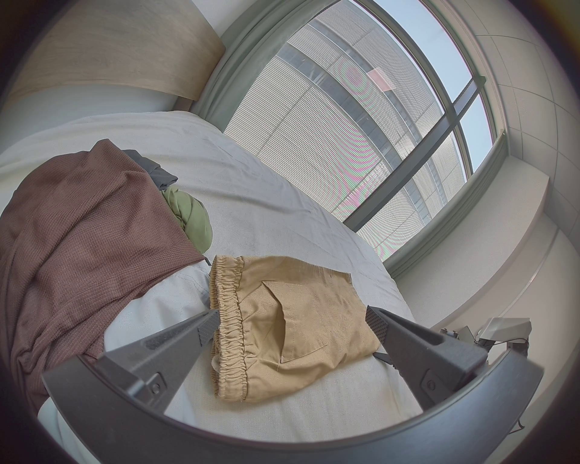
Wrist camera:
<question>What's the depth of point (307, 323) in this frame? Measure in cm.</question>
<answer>about 22.8 centimetres</answer>
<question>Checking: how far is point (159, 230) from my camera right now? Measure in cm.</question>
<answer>about 15.7 centimetres</answer>
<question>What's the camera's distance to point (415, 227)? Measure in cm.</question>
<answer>about 145.1 centimetres</answer>
